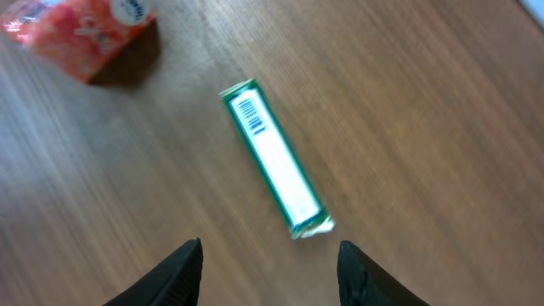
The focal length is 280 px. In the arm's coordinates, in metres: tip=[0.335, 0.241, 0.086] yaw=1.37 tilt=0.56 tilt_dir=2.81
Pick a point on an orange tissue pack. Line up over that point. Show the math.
Orange tissue pack: pixel (76, 32)
Going straight down, the gripper lands at: (258, 219)
Offset right in the image ≈ -0.108 m
Offset up in the image ≈ 0.111 m
Image right, in the arm's axes = (cos(yaw), sin(yaw)) = (cos(1.37), sin(1.37)) = (0.199, 0.980)
Image up, in the arm's axes = (-sin(yaw), cos(yaw)) = (-0.980, 0.199)
Move = offset right × image right + offset up × image up = -0.108 × (0.199, 0.980) + 0.111 × (-0.980, 0.199) = (-0.130, -0.084) m
Goal = tip + move = (0.335, 0.241) + (-0.130, -0.084) = (0.205, 0.157) m
Distance to move = √((-0.130)² + (-0.084)²) = 0.155 m
Lined up to begin with (within 0.02 m)? 0.155 ≥ 0.02, so no
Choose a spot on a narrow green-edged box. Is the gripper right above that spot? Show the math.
Narrow green-edged box: pixel (307, 217)
Going straight down, the gripper lands at: (258, 219)
Offset right in the image ≈ 0.026 m
Offset up in the image ≈ 0.005 m
Image right, in the arm's axes = (cos(yaw), sin(yaw)) = (cos(1.37), sin(1.37)) = (0.199, 0.980)
Image up, in the arm's axes = (-sin(yaw), cos(yaw)) = (-0.980, 0.199)
Move = offset right × image right + offset up × image up = 0.026 × (0.199, 0.980) + 0.005 × (-0.980, 0.199) = (0.000, 0.026) m
Goal = tip + move = (0.335, 0.241) + (0.000, 0.026) = (0.335, 0.267) m
Distance to move = √(0.000² + 0.026²) = 0.026 m
Lined up (within 0.02 m)? 0.026 ≥ 0.02, so no
